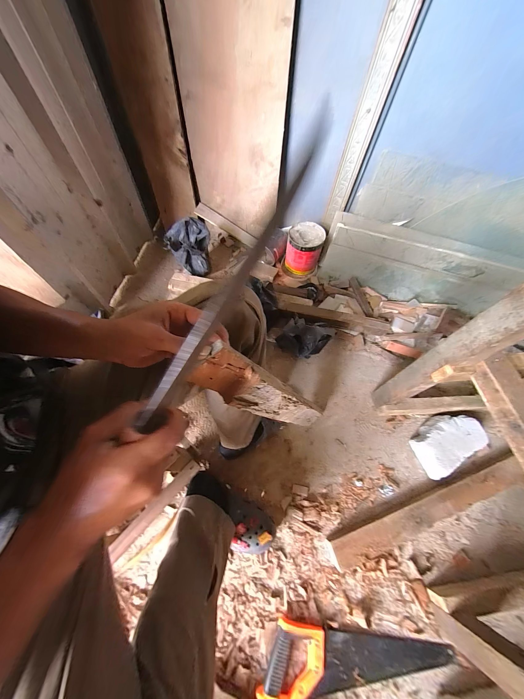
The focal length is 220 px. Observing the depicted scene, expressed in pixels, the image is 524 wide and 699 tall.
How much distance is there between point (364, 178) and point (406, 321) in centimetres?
57.5

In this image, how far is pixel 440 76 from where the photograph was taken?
63.3 centimetres

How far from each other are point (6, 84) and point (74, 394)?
73.9 centimetres

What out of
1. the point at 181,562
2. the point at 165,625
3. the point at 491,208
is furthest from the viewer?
the point at 491,208

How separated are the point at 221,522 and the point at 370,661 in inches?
17.77

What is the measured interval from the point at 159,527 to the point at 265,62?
1.335m

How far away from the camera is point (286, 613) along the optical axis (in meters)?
0.513

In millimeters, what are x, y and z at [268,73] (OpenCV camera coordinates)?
(19, -835, 672)

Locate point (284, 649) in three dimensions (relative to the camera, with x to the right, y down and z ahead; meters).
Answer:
(0.050, 0.658, 0.487)

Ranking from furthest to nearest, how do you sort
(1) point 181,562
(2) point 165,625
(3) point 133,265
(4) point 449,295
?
(3) point 133,265 > (4) point 449,295 > (1) point 181,562 > (2) point 165,625

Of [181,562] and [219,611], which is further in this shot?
[219,611]

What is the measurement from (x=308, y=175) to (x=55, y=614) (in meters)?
1.267

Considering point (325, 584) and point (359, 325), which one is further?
point (359, 325)

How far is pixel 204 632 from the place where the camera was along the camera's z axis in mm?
341

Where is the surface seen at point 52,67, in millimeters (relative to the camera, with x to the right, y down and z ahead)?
(-588, -792, 624)

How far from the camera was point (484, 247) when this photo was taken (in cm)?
83.7

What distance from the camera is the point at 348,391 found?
0.784 meters

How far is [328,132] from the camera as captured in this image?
2.514 ft

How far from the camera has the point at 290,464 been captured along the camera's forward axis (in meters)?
0.664

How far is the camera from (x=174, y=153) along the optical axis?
0.879 metres

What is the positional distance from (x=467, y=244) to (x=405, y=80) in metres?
0.566

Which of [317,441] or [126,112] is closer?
[317,441]

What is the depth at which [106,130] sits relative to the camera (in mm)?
774
